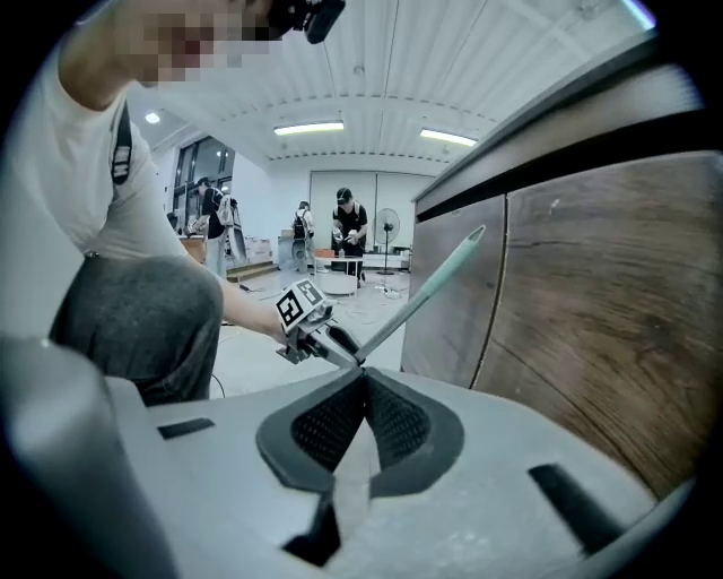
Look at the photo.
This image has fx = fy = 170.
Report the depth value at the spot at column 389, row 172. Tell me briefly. I'd estimate 402.2 cm.
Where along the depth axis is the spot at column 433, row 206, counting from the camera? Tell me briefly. I'd say 40.8 cm.
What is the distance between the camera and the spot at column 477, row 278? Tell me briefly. Depth: 24.8 cm.
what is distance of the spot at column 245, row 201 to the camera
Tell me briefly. It's roughly 401.2 cm from the lens.
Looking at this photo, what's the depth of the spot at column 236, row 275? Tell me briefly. About 262.1 cm from the camera.
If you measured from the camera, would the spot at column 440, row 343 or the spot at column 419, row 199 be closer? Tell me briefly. Pretty sure it's the spot at column 440, row 343.
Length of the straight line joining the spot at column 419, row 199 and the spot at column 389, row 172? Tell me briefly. Roughly 445.3 cm.
